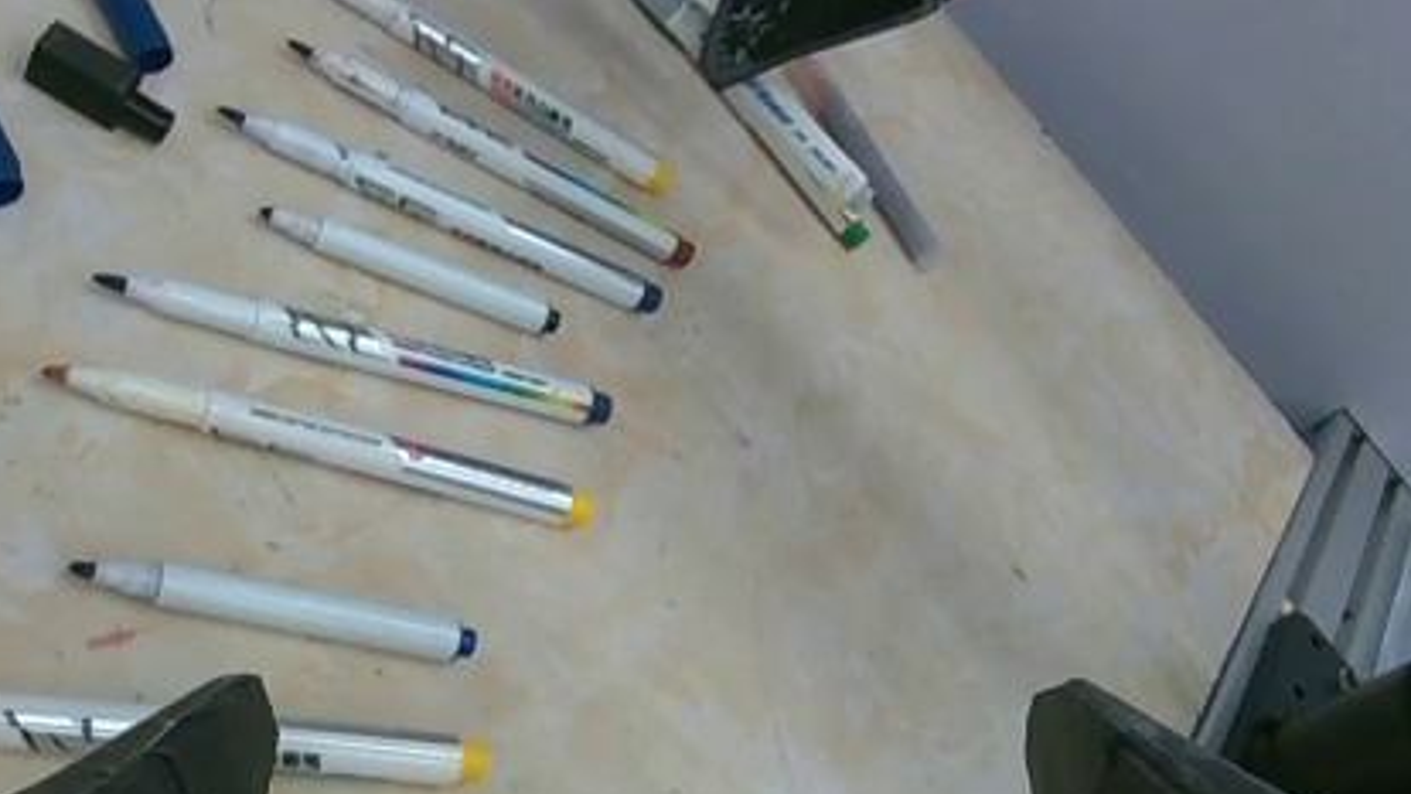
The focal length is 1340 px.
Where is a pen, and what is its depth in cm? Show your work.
Pixel: (236, 420)
Endpoints: (46, 370), (591, 510)
Size in pixels = sqrt((591 - 46)^2 + (510 - 370)^2) = 563 px
Real size ≈ 13.2 cm
Depth = focal length * real size / size in pixels = 1340 * 13.2 / 563 = 31.4 cm
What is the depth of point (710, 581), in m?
0.368
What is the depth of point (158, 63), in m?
0.338
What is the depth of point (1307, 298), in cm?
69.1
